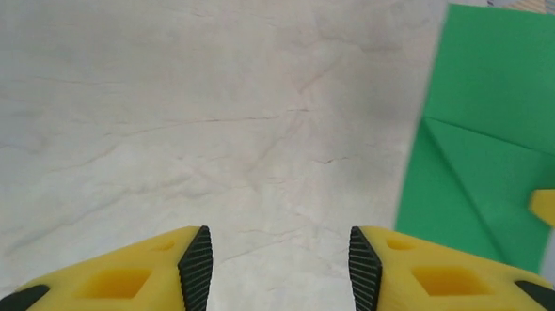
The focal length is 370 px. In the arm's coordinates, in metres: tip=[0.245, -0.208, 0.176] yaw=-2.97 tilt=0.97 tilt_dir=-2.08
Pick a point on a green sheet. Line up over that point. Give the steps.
Green sheet: pixel (490, 142)
Going straight down, the gripper lands at: (85, 219)
Offset right in the picture: about 0.219 m
Offset up in the picture: about 0.049 m
Picture right, in the arm's axes = (cos(yaw), sin(yaw)) = (cos(-2.97), sin(-2.97)) = (-0.985, -0.171)
Picture up, in the arm's axes = (-sin(yaw), cos(yaw)) = (0.171, -0.985)
Move = offset right * picture right + offset up * picture up = 0.219 * (-0.985, -0.171) + 0.049 * (0.171, -0.985) = (-0.207, -0.086) m
Goal = tip + move = (0.245, -0.208) + (-0.207, -0.086) = (0.038, -0.294) m
Length of the move = sqrt((-0.207)^2 + (-0.086)^2) = 0.224 m
Lined up already (within 0.02 m)? 0.224 >= 0.02, so no
